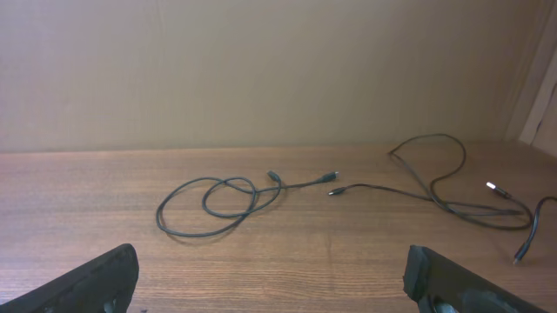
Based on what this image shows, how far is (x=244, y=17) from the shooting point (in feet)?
1.74

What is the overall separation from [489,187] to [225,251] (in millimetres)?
432

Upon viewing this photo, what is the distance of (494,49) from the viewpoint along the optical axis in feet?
1.81

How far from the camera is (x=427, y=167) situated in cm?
52.5

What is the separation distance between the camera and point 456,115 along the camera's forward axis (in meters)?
0.61

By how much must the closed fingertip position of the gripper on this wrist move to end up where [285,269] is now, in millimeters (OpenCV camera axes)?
(12, 95, 228)

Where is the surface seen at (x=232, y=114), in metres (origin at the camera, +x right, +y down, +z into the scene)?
(-0.093, -0.090, 0.616)

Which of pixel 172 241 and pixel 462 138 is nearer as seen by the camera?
pixel 172 241

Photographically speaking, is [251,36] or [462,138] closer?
[251,36]

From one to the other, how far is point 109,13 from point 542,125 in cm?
89.5

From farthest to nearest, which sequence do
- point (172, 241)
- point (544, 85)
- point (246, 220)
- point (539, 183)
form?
1. point (544, 85)
2. point (539, 183)
3. point (246, 220)
4. point (172, 241)

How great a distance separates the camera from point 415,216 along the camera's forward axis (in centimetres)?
39.9

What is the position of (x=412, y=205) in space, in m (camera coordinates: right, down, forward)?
(0.205, 0.075, 0.422)

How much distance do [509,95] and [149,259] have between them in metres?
0.74

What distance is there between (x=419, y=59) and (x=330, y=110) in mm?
200

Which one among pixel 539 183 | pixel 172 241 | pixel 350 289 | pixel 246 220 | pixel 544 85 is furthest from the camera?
pixel 544 85

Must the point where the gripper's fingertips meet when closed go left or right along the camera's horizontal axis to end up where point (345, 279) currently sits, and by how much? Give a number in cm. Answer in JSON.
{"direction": "right", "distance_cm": 7.6}

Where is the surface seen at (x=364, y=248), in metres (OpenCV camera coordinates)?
(0.109, 0.115, 0.348)

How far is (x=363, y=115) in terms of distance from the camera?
2.010ft

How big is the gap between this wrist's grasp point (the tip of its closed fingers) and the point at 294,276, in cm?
24.0

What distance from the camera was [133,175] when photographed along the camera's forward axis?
0.53 m

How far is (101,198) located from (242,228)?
25.8cm

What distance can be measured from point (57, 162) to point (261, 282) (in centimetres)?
54.9

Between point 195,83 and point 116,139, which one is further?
point 116,139

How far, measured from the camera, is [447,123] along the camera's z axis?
61.8 cm

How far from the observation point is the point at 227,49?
55.7 cm

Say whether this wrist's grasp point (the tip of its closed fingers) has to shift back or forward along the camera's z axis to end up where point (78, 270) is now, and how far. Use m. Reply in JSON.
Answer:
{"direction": "back", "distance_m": 0.025}
